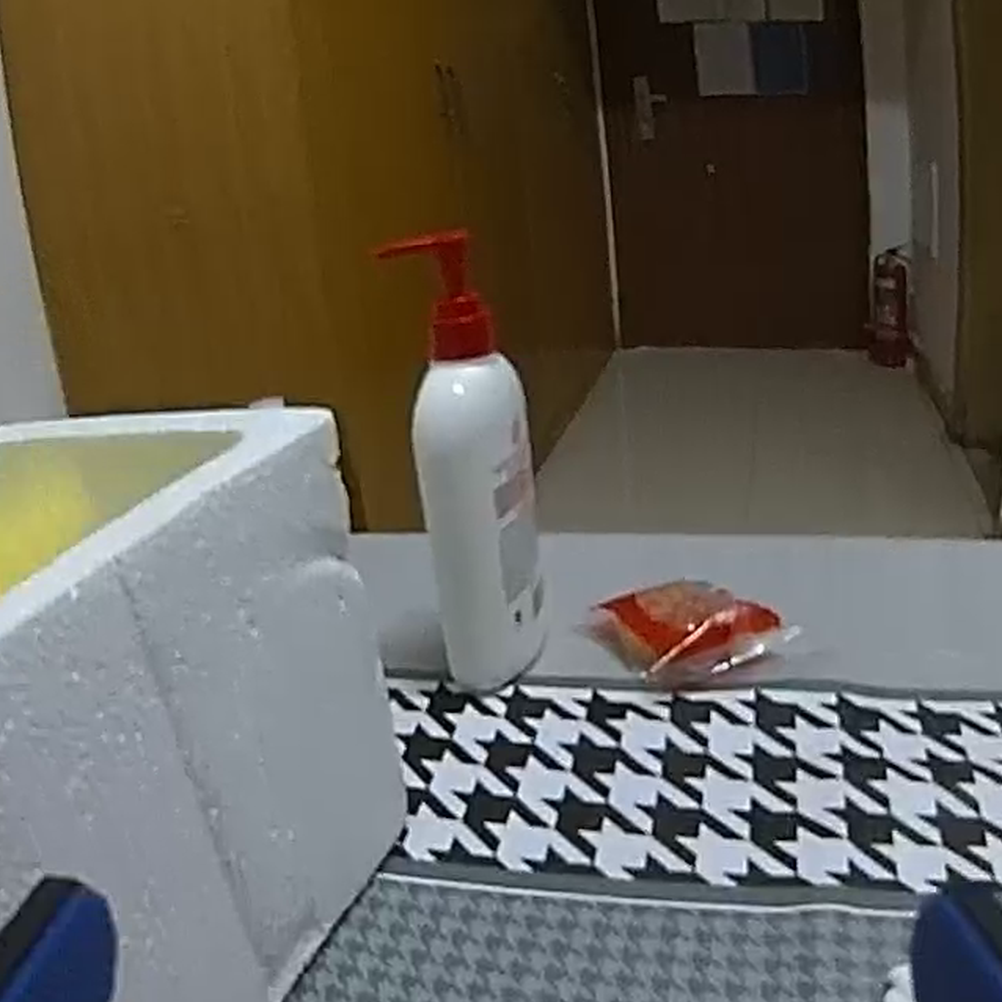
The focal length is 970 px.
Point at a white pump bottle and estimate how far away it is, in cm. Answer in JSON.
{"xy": [479, 517], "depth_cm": 40.1}
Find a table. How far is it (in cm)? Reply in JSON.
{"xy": [668, 957], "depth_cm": 29.3}
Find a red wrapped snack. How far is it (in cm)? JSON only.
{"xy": [683, 630], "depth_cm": 42.5}
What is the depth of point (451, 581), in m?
0.415
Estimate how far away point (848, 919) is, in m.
0.295
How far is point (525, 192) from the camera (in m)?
2.519
